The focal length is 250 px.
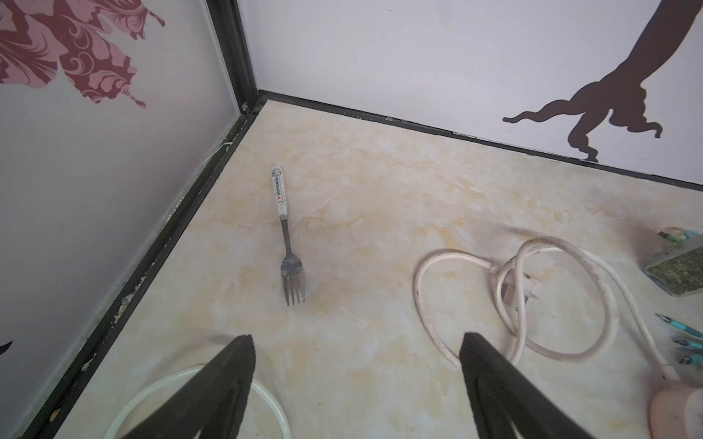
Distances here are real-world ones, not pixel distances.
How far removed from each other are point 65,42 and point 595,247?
60.3 cm

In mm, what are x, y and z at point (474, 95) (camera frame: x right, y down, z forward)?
(204, -192, 397)

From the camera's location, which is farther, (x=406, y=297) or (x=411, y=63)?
(x=411, y=63)

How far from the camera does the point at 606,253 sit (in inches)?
12.67

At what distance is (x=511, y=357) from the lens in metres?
0.24

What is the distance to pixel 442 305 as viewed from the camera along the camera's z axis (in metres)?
0.27

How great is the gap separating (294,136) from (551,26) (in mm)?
382

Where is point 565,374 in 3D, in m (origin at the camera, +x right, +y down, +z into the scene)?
(0.212, 0.143, 0.246)

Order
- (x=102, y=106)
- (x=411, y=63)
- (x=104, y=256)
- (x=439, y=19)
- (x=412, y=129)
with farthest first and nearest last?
(x=412, y=129)
(x=411, y=63)
(x=439, y=19)
(x=104, y=256)
(x=102, y=106)

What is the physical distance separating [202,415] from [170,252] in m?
0.26

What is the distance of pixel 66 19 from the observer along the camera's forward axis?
200 mm

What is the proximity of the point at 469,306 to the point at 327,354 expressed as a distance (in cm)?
15.8

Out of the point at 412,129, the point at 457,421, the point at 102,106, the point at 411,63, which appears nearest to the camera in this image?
the point at 457,421

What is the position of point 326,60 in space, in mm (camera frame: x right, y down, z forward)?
(-41, -244, 392)

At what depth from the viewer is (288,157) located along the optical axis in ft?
1.17

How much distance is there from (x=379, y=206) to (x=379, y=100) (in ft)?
0.68

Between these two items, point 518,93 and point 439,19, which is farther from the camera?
point 518,93

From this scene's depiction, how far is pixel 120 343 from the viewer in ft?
0.74

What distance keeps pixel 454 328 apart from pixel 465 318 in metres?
0.02

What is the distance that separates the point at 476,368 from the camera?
86mm

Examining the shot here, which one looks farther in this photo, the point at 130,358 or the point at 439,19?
the point at 439,19

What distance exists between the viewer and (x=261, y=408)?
0.21 metres

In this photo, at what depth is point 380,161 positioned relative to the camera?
1.213ft
